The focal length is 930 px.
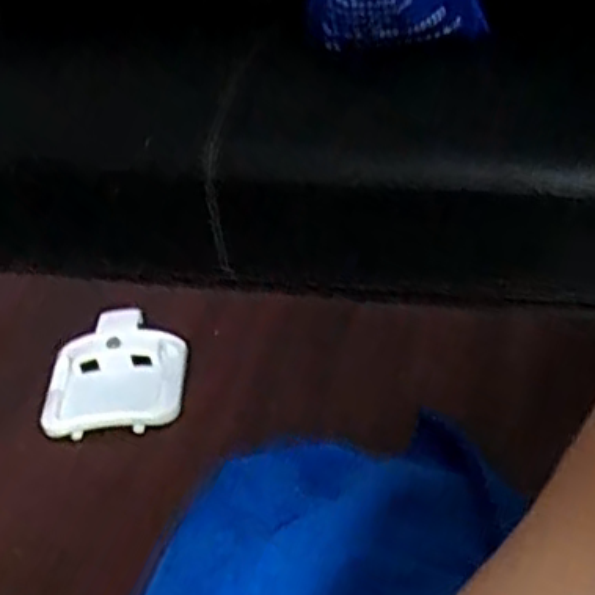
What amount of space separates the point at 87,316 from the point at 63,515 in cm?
12.8

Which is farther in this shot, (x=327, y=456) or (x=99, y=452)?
(x=99, y=452)

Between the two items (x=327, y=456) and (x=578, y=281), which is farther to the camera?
(x=578, y=281)

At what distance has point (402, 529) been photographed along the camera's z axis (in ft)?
1.194

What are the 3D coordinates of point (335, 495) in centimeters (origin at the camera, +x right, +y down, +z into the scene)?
(1.5, 7.9, 37.2)

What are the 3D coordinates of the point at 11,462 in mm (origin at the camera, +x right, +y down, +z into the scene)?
(-143, 83, 482)

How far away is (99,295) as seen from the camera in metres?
0.556

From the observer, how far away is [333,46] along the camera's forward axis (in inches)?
59.11

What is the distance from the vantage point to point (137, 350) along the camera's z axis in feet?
1.692

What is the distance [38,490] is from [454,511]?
0.683 feet

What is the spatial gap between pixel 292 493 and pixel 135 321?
19.7 centimetres

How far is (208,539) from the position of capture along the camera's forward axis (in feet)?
1.162

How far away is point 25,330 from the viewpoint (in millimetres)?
549

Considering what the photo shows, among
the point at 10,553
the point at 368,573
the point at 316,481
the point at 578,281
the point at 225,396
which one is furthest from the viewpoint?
the point at 578,281

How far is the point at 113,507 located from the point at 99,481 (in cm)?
1.9

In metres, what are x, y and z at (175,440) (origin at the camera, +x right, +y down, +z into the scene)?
(-0.062, 0.072, 0.480)

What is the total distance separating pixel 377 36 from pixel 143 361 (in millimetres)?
1054

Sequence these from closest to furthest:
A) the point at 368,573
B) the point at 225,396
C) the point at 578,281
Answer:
the point at 368,573 → the point at 225,396 → the point at 578,281

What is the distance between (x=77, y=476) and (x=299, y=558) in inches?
6.86

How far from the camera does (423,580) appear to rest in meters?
0.348

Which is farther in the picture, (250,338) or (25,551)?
(250,338)

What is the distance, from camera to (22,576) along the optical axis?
0.430 metres

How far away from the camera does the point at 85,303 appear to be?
55.6 cm
